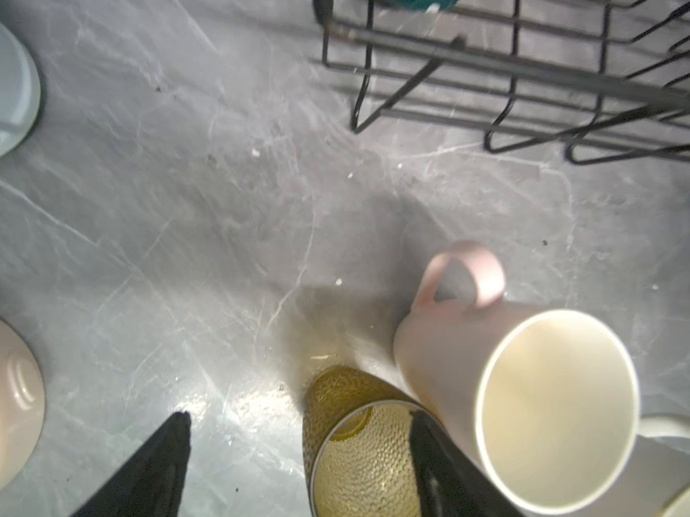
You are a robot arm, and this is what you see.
Operator: What's the camera's distance to the point at (382,325)? Reply in plain English.
Robot: Close to 22.6 centimeters.
Operator: Please tell me the depth of the point at (30,432) as seen from the camera. Reply in plain English.
Robot: Estimated at 14.8 centimeters.
Operator: which is nearer, the point at (574,468) or the point at (494,499)
Reply in plain English.
Robot: The point at (494,499), I think.
Operator: What's the distance from my viewpoint to the point at (478,390)? Reply in plain English.
Robot: Maybe 12.9 centimeters.
Operator: How far does the point at (10,104) lie from the point of view of this shot? Reply in plain English.
Robot: About 13.9 centimeters from the camera.
Operator: I want to know how far the point at (574,468) is from the point at (478,390). Reply in plain English.
Robot: approx 6.6 centimeters
